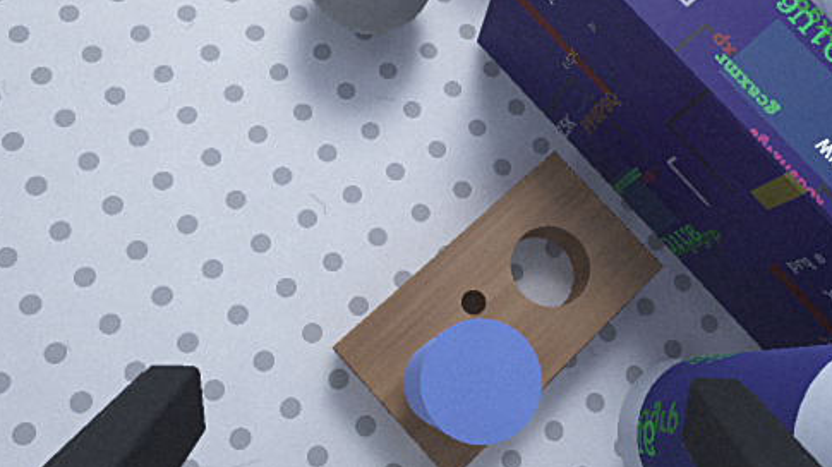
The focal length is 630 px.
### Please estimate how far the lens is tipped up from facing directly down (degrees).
14

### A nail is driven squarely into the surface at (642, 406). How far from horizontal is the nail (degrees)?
1

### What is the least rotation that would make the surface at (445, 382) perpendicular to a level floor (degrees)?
90

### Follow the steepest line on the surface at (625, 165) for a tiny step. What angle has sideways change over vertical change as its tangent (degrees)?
0

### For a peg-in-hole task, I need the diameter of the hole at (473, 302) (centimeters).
0.8

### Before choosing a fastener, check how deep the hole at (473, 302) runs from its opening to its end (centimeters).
1.1

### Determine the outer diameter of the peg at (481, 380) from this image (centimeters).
2.5

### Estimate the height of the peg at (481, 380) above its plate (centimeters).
5.4

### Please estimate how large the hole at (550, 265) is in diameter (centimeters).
2.5

